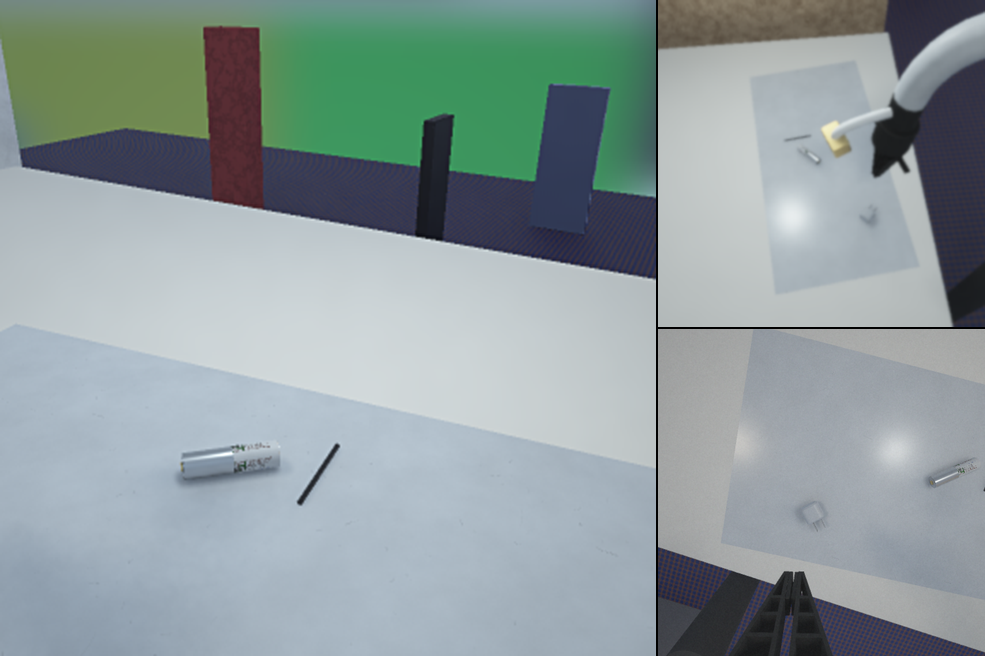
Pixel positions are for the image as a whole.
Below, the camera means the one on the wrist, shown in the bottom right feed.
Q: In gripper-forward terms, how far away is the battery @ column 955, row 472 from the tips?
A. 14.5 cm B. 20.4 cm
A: B
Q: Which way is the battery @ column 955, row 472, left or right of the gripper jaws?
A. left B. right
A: B
